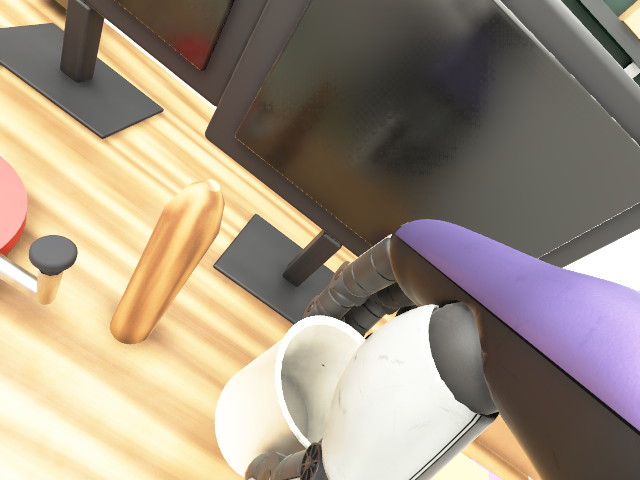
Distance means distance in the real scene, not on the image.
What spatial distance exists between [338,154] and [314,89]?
80 mm

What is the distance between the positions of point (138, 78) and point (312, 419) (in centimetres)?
71.1

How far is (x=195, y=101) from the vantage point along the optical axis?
0.757 metres

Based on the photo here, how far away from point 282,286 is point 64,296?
30.0cm

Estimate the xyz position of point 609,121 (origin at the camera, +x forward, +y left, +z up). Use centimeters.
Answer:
(33.2, -27.9, 11.4)

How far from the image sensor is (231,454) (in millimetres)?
260

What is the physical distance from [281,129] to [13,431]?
16.01 inches

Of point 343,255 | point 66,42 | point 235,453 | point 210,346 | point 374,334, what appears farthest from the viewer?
point 343,255

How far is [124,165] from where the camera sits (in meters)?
0.553

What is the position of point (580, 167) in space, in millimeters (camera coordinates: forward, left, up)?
(362, -274, 76)

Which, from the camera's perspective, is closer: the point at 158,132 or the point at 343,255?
the point at 158,132

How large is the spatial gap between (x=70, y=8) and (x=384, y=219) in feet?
1.813

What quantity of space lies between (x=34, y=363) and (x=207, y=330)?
18.5 cm

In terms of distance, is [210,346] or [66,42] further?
[66,42]

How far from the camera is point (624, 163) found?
349mm

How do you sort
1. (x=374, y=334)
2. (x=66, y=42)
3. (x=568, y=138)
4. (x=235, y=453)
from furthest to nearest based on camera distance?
1. (x=66, y=42)
2. (x=568, y=138)
3. (x=235, y=453)
4. (x=374, y=334)

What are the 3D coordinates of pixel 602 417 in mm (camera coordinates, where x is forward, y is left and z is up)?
(73, -59, -37)

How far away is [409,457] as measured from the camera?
121 mm

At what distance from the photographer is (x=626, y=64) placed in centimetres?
126.5

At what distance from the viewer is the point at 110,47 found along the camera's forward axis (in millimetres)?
696

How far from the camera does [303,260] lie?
56.1cm

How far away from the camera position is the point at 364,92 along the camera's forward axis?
0.378 metres

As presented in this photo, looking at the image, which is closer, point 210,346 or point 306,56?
point 306,56
